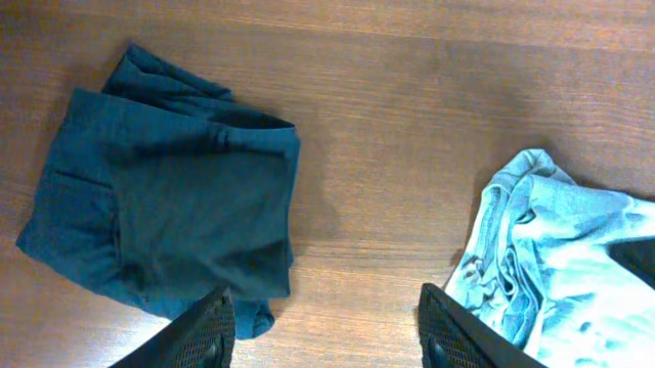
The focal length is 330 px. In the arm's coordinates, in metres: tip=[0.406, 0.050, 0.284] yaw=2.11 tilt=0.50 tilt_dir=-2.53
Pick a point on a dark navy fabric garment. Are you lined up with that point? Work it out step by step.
Dark navy fabric garment: pixel (160, 219)
Where the gripper would land: (337, 223)
Error right in the picture ~ -0.167 m
Error up in the picture ~ 0.008 m
Picture right, in the arm's axes = (cos(yaw), sin(yaw)) = (cos(2.11), sin(2.11)) = (-0.513, 0.858)
Picture up, in the arm's axes = (-sin(yaw), cos(yaw)) = (-0.858, -0.513)
Move = error right * picture right + error up * picture up = -0.167 * (-0.513, 0.858) + 0.008 * (-0.858, -0.513) = (0.079, -0.147) m
New position = tip + move = (0.406, 0.050) + (0.079, -0.147) = (0.485, -0.097) m
Distance to move = sqrt(0.079**2 + (-0.147)**2) = 0.167 m
Lined up (within 0.02 m)? 0.167 >= 0.02, so no
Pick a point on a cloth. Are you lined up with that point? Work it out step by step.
Cloth: pixel (539, 282)
Where the gripper would land: (337, 223)
Error right in the picture ~ 0.227 m
Error up in the picture ~ -0.062 m
Picture right, in the arm's axes = (cos(yaw), sin(yaw)) = (cos(2.11), sin(2.11)) = (-0.513, 0.858)
Picture up, in the arm's axes = (-sin(yaw), cos(yaw)) = (-0.858, -0.513)
Move = error right * picture right + error up * picture up = 0.227 * (-0.513, 0.858) + (-0.062) * (-0.858, -0.513) = (-0.063, 0.227) m
New position = tip + move = (0.406, 0.050) + (-0.063, 0.227) = (0.343, 0.277) m
Distance to move = sqrt((-0.063)**2 + 0.227**2) = 0.236 m
Lined up (within 0.02 m)? 0.236 >= 0.02, so no
